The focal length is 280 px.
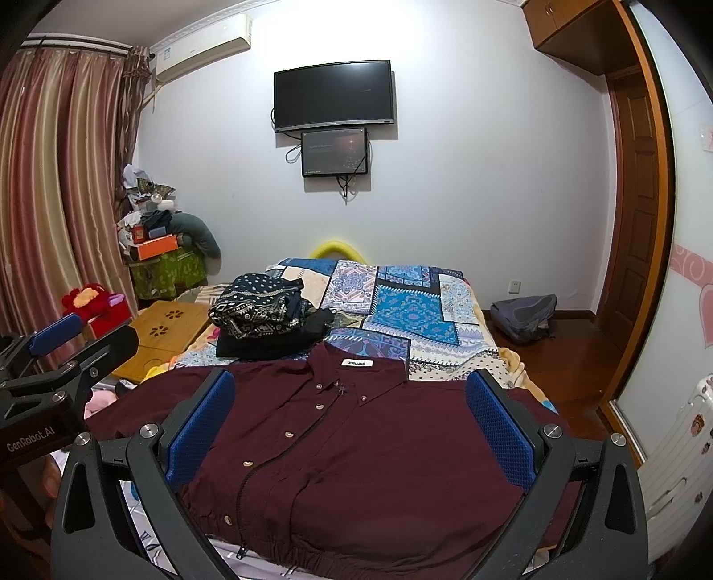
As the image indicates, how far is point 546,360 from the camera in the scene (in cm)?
126.7

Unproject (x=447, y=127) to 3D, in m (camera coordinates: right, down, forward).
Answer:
(0.597, -1.007, 1.341)

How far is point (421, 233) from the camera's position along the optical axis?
5.339ft

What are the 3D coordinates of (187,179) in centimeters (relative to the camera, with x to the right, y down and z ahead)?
(-117.2, -85.6, 163.7)

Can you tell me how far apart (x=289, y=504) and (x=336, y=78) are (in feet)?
5.918

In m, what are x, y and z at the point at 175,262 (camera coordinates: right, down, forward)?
(-1.113, -0.221, 1.516)

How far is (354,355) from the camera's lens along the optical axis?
1.873 feet

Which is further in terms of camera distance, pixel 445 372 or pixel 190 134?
pixel 190 134

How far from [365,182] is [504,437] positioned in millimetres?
1645

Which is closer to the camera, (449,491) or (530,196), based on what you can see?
(449,491)

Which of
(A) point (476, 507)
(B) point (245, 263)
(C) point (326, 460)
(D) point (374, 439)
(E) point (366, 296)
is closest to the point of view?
(A) point (476, 507)

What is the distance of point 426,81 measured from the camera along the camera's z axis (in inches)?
48.54

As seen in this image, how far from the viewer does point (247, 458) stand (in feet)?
0.943

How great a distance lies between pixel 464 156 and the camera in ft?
4.580

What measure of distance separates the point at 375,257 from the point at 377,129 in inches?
31.69

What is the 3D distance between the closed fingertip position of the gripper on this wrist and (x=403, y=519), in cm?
21.0

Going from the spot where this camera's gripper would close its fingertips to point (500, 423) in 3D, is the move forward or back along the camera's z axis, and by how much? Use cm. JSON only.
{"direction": "back", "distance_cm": 5.3}

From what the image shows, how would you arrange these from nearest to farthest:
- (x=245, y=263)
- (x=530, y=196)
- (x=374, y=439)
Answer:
(x=374, y=439), (x=530, y=196), (x=245, y=263)

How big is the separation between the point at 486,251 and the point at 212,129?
6.696 ft

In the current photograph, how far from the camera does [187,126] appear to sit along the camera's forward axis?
4.832 feet

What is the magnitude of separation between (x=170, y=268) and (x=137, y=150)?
1227 mm

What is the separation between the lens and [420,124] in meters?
1.358

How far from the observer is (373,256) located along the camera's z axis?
1.727 metres

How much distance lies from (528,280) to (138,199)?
9.596 ft

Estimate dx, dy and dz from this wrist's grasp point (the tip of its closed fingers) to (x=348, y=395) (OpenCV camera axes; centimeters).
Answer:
(0.0, 13.9, 33.4)

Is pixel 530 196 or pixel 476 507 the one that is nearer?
pixel 476 507

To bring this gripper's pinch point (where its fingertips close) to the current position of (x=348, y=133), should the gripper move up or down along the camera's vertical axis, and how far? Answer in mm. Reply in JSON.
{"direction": "up", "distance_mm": 966}
